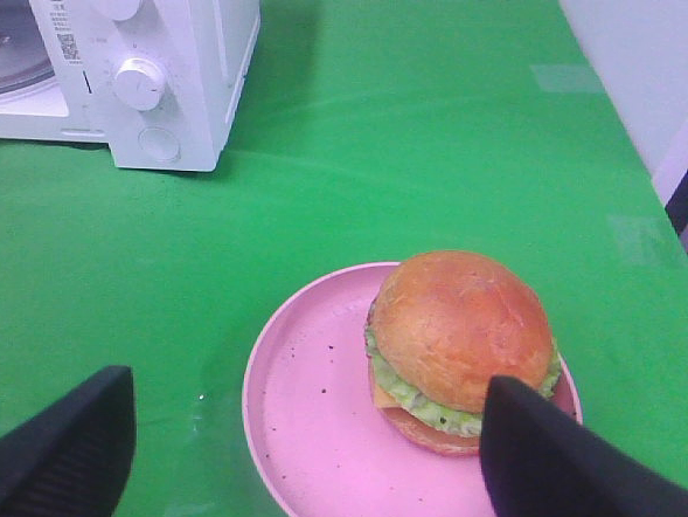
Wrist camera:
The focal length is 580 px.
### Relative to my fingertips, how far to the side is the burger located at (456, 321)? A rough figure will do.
8cm right

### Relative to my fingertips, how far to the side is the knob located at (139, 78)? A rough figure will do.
12cm left

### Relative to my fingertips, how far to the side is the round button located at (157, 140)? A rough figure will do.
13cm left

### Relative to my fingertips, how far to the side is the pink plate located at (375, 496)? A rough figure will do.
4cm right

